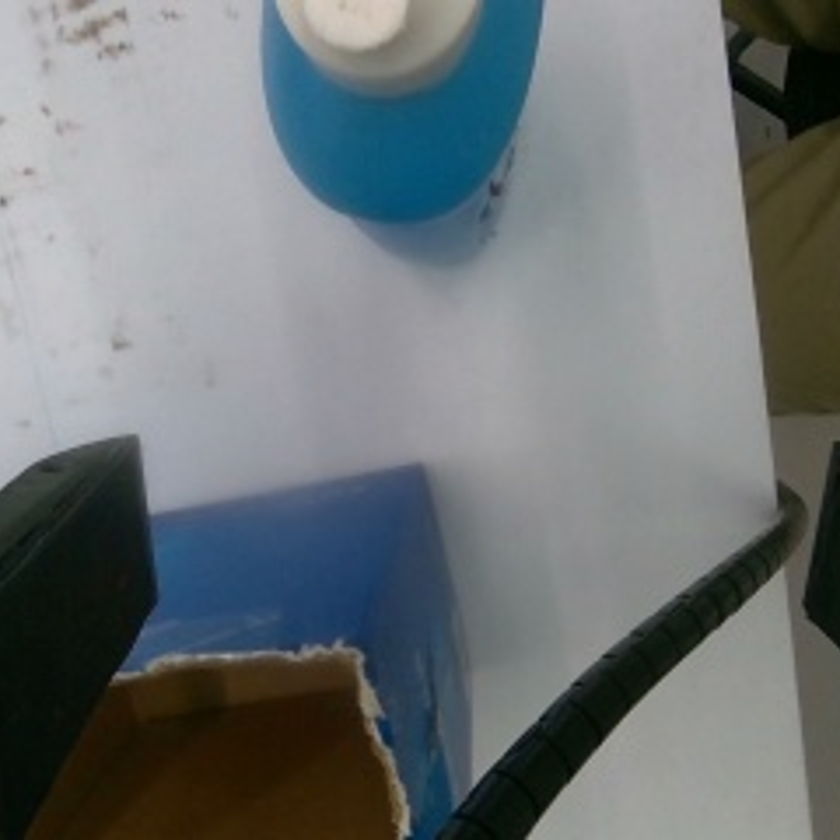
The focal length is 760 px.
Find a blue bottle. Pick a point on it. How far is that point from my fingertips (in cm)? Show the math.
Where the fingertips would meet: at (468, 473), depth ≈ 11.4 cm
Blue bottle: at (393, 113), depth ≈ 12.7 cm
Ahead = object depth - fingertip depth = 12.7 - 11.4 = 1.3 cm
Right of the fingertips ≈ -1.1 cm
Down from the fingertips ≈ -5.9 cm
Distance = √(ahead² + right² + down²) = √(1.3² + (-1.1)² + (-5.9)²) = 6.1 cm
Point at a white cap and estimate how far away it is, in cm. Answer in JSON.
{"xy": [383, 43], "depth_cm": 10.9}
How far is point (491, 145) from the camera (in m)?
0.146
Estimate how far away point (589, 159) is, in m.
0.297
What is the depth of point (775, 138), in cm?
87.3
